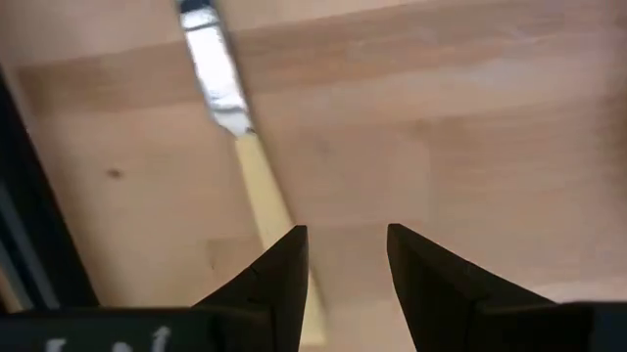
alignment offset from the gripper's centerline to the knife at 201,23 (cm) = 5.5 left; 7.0 up
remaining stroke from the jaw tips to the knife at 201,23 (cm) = 3.8
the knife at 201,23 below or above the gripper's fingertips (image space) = above
